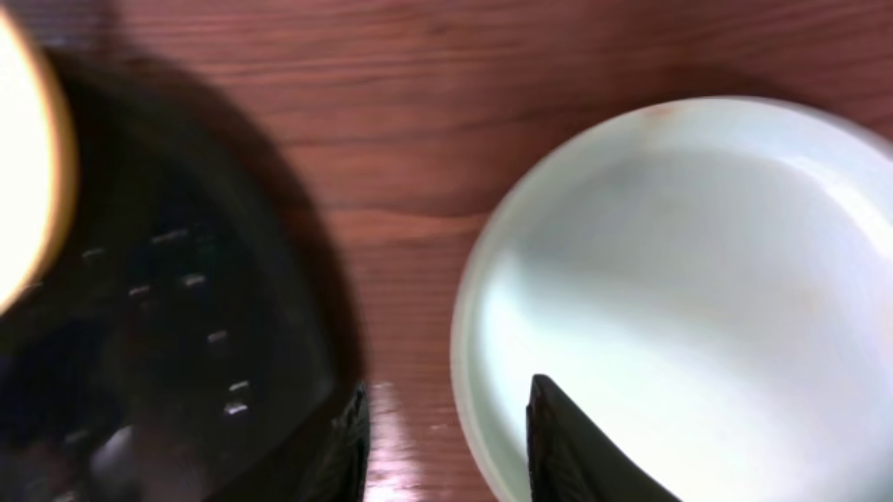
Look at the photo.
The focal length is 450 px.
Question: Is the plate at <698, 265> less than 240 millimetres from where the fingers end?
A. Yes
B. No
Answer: A

